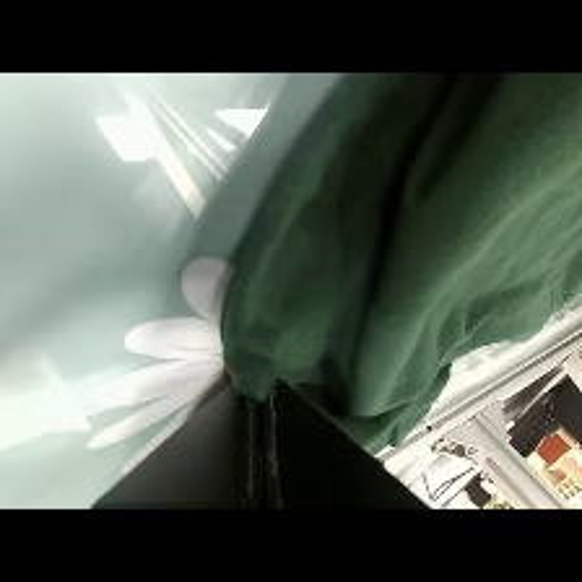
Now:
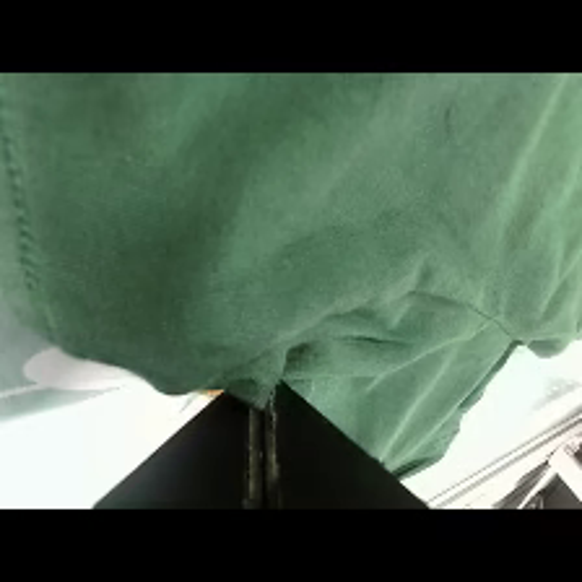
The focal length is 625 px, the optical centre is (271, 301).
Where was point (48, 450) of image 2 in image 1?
[97, 450]
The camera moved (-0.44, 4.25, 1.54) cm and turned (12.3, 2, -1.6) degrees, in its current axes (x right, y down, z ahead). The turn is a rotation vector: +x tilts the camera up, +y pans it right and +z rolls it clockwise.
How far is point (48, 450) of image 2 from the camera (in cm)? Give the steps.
Match in image 1: (97, 450)
Lens distortion: small
Without the rotation = (97, 450) rotated by (-12.3, -2, 1.6) degrees = (52, 599)
Shift in y = 599 - 450 = 149 px
Pixels from centre = 599 - 301 = 298 px
Depth = (focal length * move down - pixels from centre * move ahead) / shift = (625 * 4.25 - 298 * 1.54) / 149 = (2656.25 - 458.92) / 149 = 2197.33 / 149 = 14.7 cm
